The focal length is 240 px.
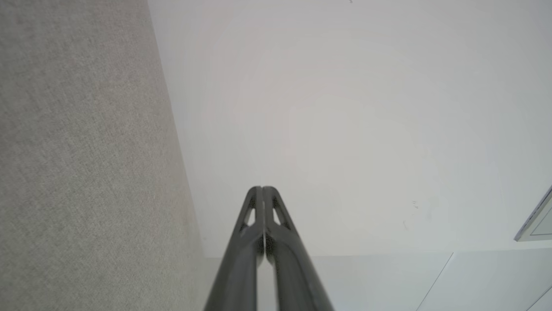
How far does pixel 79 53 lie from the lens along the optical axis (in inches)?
7.18

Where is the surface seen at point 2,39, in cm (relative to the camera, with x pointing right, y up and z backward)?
(-15.6, 6.6, -12.2)

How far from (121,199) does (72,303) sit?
0.092 metres

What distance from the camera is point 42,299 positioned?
14.5 centimetres

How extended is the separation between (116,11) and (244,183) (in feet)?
1.665

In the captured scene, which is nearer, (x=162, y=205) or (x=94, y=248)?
(x=94, y=248)

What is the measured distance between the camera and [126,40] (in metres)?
0.251

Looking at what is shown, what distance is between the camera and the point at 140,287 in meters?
0.256

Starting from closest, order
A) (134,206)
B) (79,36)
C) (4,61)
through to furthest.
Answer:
(4,61)
(79,36)
(134,206)

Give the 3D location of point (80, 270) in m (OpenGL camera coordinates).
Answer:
(-0.151, -0.089, -0.176)

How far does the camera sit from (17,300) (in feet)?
0.422

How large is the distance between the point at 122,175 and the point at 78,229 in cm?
6.9

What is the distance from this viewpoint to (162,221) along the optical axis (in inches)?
12.49

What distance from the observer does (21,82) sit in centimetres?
13.4

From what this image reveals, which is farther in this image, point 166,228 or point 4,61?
point 166,228

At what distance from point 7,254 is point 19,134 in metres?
0.070

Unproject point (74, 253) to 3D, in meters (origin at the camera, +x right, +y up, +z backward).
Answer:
(-0.151, -0.074, -0.171)

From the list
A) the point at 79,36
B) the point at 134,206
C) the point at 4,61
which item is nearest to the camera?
the point at 4,61

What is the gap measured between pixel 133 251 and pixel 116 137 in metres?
0.120

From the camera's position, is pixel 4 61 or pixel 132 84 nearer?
pixel 4 61

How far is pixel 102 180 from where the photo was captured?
0.203 metres

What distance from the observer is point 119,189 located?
22.5 cm

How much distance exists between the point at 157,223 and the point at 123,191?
0.083m
